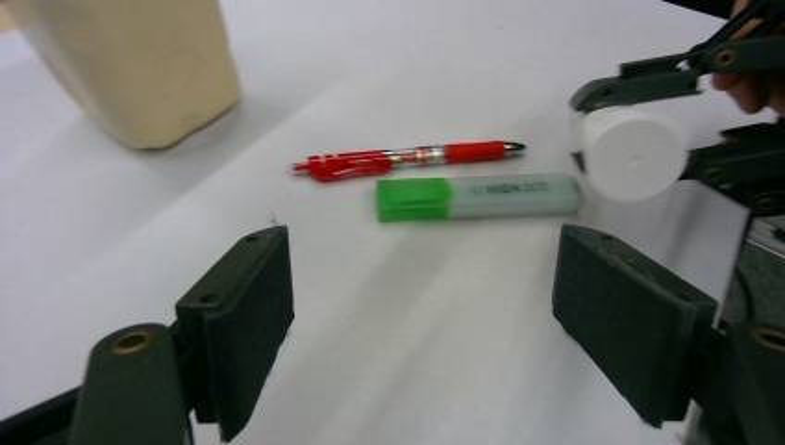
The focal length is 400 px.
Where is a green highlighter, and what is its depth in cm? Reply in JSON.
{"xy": [478, 197], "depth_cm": 22.6}
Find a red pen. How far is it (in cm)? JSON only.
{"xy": [408, 160], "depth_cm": 24.8}
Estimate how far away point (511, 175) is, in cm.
23.8
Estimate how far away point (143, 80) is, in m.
0.206
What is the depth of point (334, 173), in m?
0.239
